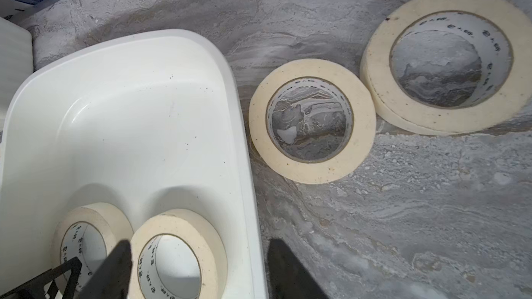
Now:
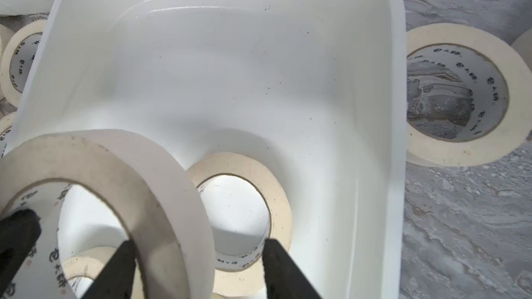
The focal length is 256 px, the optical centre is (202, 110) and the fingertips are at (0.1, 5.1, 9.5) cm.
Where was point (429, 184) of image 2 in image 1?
[327, 195]
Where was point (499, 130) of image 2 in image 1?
[351, 142]
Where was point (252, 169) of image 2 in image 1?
[178, 226]
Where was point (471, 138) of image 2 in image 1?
[335, 154]
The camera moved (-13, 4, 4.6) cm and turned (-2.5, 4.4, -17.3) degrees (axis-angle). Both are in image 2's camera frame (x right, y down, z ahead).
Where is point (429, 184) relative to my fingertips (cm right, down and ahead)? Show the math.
In image 1: (327, 195)
Lens distortion: small
With the camera's turn undone = (327, 195) rotated by (2.5, -4.4, 17.3) degrees = (275, 209)
Parallax in x = 275 - 429 = -154 px
Pixels from centre = 275 - 202 = 73 px
Depth = (focal length * move right - pixels from centre * move ahead) / parallax = (256 * (-13) - 73 * 4.6) / (-154) = (-3328 - 335.8) / (-154) = -3663.8 / (-154) = 23.8 cm
Right of the camera ~ 21.3 cm
Down from the camera ~ 6.5 cm
Offset = (right, down, depth) - fingertips = (21.3, 6.5, 23.8) - (0.1, 5.1, 9.5) = (21.2, 1.4, 14.3) cm
Between the fingers? no
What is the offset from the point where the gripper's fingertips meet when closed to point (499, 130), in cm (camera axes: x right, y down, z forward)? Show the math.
In image 1: (351, 142)
Lens distortion: small
With the camera's turn undone = (351, 142) rotated by (2.5, -4.4, 17.3) degrees = (311, 168)
Parallax in x = 311 - 499 = -188 px
Pixels from centre = 311 - 202 = 109 px
Depth = (focal length * move right - pixels from centre * move ahead) / parallax = (256 * (-13) - 109 * 4.6) / (-188) = (-3328 - 501.4) / (-188) = -3829.4 / (-188) = 20.4 cm
Right of the camera ~ 23.8 cm
Down from the camera ~ 1.5 cm
Offset = (right, down, depth) - fingertips = (23.8, 1.5, 20.4) - (0.1, 5.1, 9.5) = (23.7, -3.6, 10.9) cm
Between the fingers? no
